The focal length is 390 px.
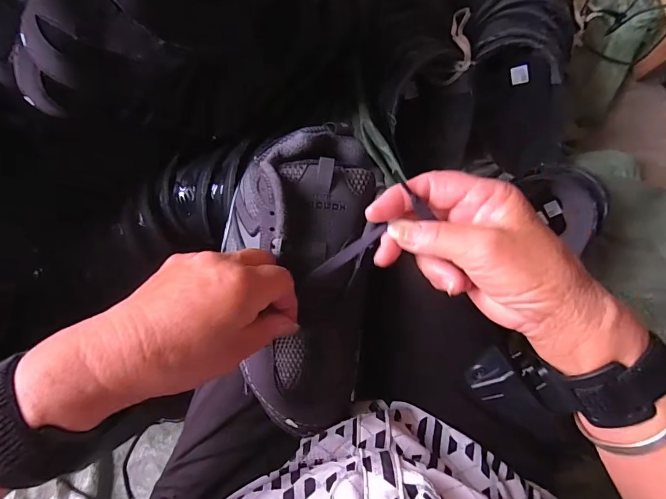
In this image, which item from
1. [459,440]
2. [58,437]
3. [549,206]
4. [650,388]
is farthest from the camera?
[549,206]

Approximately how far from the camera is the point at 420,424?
307 mm

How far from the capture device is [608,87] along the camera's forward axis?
0.835 meters

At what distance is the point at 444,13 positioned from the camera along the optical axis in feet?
2.208

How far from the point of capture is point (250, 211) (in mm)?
283

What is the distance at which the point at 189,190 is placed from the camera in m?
0.591

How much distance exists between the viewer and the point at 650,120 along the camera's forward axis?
2.812ft

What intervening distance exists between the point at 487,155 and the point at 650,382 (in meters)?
0.615

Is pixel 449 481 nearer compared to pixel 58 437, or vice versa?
pixel 58 437

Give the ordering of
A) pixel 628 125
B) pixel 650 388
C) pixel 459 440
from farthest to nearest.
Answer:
pixel 628 125
pixel 459 440
pixel 650 388

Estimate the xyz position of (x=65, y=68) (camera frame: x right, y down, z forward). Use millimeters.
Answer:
(-275, -184, 389)

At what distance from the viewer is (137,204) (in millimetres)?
586

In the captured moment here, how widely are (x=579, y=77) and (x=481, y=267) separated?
32.18 inches

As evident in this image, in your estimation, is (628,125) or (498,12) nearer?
(498,12)

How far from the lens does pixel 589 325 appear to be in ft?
0.696

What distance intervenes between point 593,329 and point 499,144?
2.022 feet

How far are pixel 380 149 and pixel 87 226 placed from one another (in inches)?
19.46

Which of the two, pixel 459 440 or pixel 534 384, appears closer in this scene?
pixel 534 384

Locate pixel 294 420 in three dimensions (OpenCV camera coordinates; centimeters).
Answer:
(-3.0, 13.3, 29.1)

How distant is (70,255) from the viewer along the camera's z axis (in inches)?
20.86

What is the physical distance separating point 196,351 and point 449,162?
64.9 centimetres

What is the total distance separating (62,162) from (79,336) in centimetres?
44.9

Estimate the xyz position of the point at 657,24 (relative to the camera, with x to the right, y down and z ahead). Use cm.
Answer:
(65.4, -45.4, 86.9)
